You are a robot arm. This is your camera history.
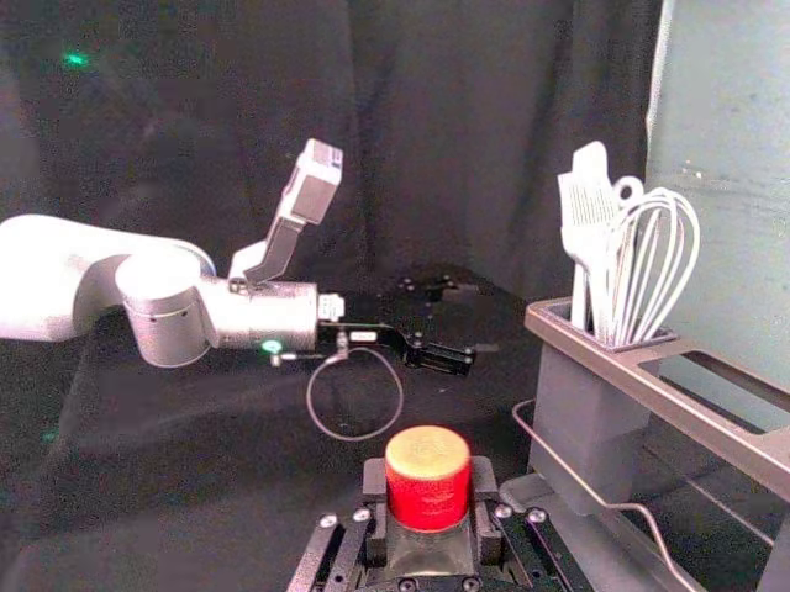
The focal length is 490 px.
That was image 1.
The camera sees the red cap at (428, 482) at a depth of 13 cm.
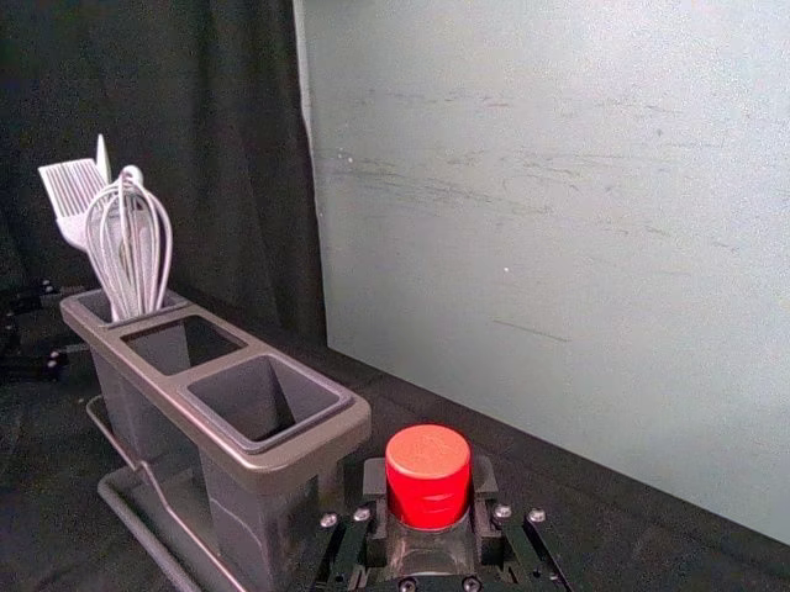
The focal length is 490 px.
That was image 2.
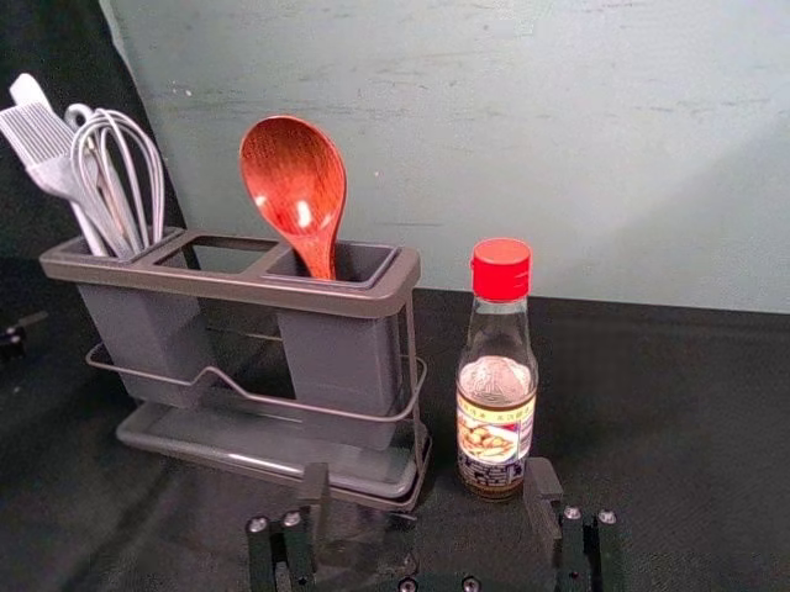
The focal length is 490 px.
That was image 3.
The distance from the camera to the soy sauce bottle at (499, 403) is 28 cm.
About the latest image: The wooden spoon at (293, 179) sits 28 cm from the camera.
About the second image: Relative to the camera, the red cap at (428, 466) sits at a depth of 13 cm.
